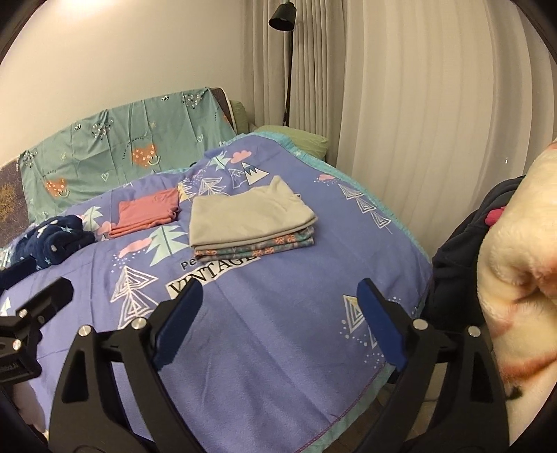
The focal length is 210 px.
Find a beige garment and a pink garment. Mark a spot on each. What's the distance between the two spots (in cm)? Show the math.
Beige garment: at (264, 213), depth ≈ 40.2 cm
Pink garment: at (149, 211), depth ≈ 59.9 cm
Difference in the image plane ≈ 38.8 cm
Depth difference = 59.9 − 40.2 = 19.7 cm
Straight-line distance = √(difference in the image plane² + depth difference²) = √(38.8² + 19.7²) = 43.5 cm
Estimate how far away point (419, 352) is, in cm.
5.4
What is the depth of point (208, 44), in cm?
106.9
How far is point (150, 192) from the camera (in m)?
0.732
